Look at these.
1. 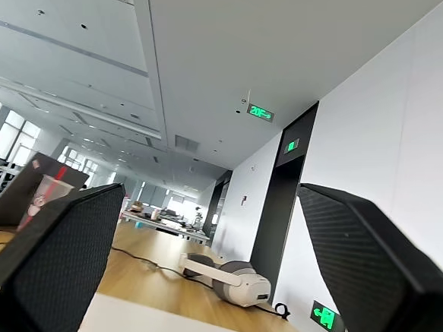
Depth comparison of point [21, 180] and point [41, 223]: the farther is point [21, 180].
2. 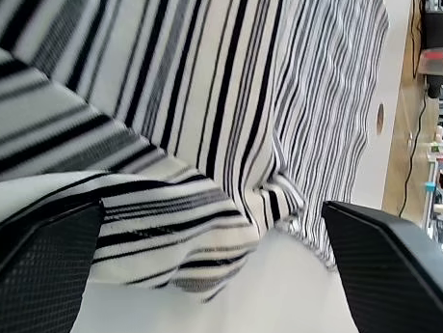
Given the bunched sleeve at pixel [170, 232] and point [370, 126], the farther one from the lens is point [370, 126].
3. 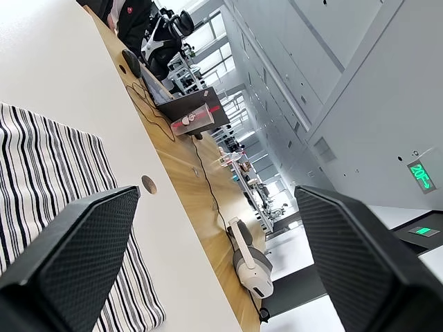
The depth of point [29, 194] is 22.0 cm.
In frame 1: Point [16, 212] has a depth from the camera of 61.3 cm.
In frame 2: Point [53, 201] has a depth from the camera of 8.4 cm.
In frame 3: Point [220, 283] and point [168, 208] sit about 24.0 cm from each other.
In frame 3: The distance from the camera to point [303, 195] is 9.3 cm.
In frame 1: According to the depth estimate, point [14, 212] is 60.8 cm from the camera.
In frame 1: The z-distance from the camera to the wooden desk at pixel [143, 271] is 62.4 cm.
